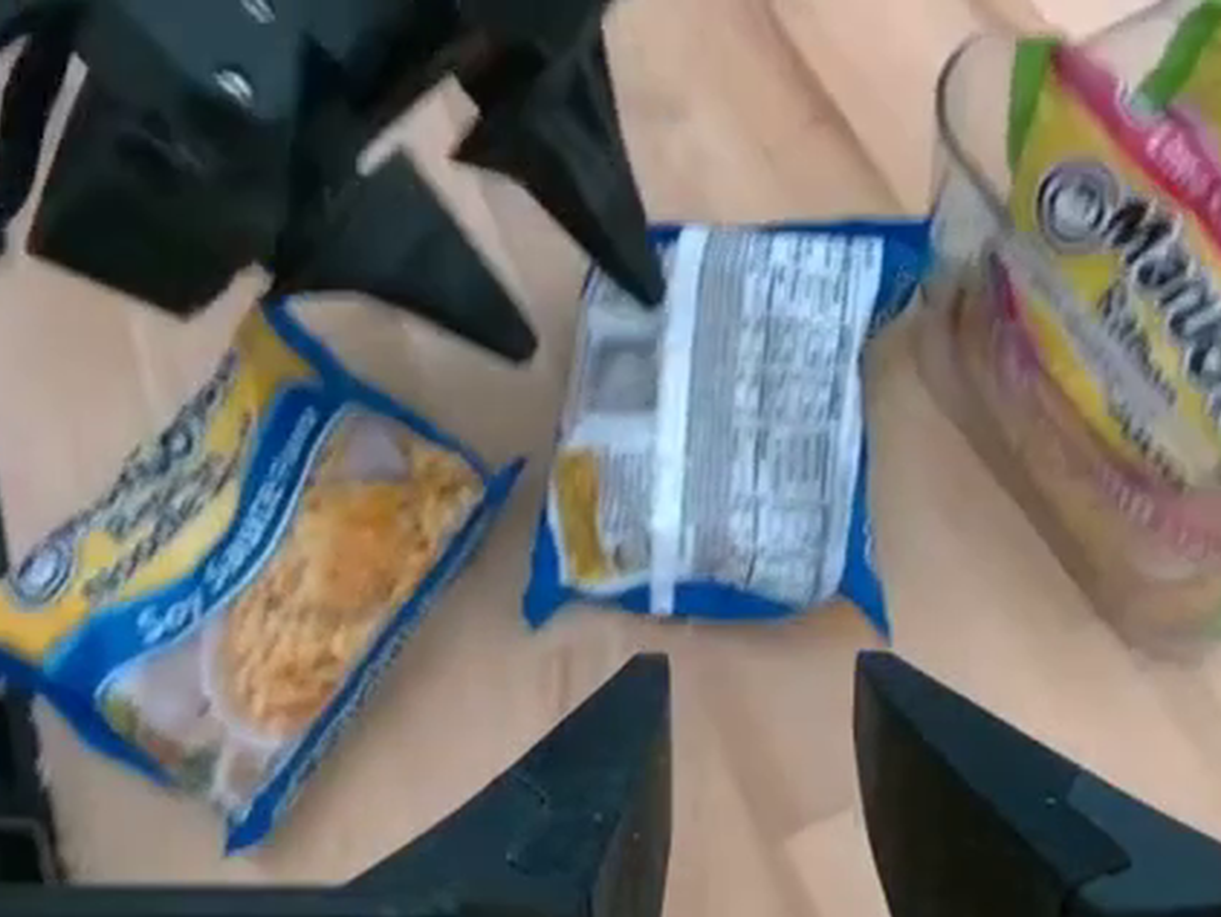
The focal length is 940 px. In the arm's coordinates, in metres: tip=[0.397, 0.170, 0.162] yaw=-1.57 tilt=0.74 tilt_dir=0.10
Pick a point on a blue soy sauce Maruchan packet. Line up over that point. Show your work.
Blue soy sauce Maruchan packet: pixel (206, 611)
Where the gripper would land: (774, 809)
Gap right in the image ≈ -0.155 m
Gap up in the image ≈ 0.050 m
Image right, in the arm's axes = (cos(yaw), sin(yaw)) = (cos(-1.57), sin(-1.57)) = (0.001, -1.000)
Image up, in the arm's axes = (-sin(yaw), cos(yaw)) = (1.000, 0.001)
Move = gap right * image right + gap up * image up = -0.155 * (0.001, -1.000) + 0.050 * (1.000, 0.001) = (0.050, 0.155) m
Goal = tip + move = (0.397, 0.170) + (0.050, 0.155) = (0.447, 0.325) m
Distance to move = sqrt(0.050^2 + 0.155^2) = 0.163 m
Lined up already (within 0.02 m)? 0.163 >= 0.02, so no
